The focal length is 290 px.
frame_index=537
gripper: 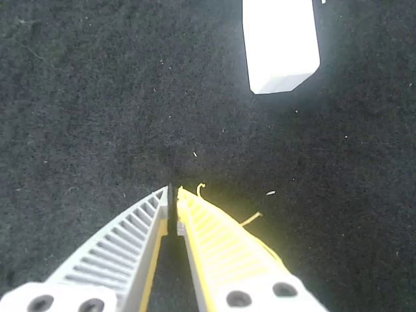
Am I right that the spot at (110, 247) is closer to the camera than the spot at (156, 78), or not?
yes
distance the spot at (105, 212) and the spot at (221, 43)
~96 mm
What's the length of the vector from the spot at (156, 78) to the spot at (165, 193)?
~55 mm
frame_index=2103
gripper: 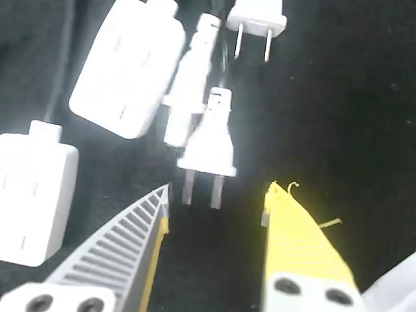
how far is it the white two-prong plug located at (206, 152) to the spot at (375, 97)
~85 mm
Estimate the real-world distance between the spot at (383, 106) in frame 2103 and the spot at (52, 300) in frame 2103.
~151 mm
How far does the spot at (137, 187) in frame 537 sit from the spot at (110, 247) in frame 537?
~46 mm
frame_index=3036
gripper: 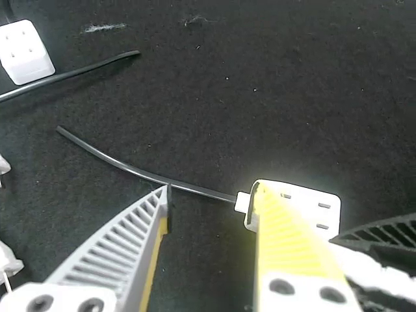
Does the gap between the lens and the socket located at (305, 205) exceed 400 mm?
no
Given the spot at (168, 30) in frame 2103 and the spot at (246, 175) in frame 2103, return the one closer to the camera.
the spot at (168, 30) in frame 2103
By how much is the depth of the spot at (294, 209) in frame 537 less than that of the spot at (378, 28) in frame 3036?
128 mm
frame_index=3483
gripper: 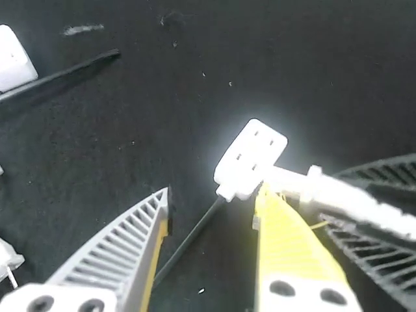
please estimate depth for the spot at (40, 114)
~225 mm
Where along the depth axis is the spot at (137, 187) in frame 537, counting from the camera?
~136 mm
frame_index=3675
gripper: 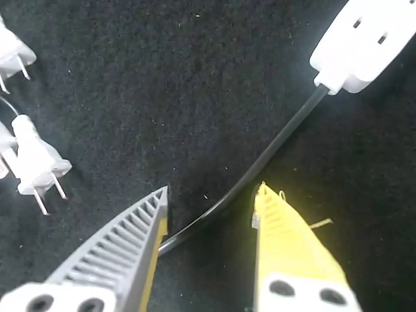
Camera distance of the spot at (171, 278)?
~134 mm
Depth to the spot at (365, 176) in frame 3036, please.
~195 mm
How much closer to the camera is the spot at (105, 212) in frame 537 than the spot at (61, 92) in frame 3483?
100 mm
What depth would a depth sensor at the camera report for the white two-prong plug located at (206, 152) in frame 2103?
~123 mm
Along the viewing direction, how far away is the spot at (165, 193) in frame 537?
~125 mm
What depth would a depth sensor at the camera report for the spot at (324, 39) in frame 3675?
~131 mm
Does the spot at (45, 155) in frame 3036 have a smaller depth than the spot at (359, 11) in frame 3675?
no
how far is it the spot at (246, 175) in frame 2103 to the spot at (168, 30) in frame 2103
~71 mm
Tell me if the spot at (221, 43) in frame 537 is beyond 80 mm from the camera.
yes
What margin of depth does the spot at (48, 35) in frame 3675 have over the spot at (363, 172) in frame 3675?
~32 mm
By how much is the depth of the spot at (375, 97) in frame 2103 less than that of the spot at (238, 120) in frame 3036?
74 mm
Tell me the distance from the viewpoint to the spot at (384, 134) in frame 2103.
~141 mm
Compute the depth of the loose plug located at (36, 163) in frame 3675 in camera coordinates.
~138 mm
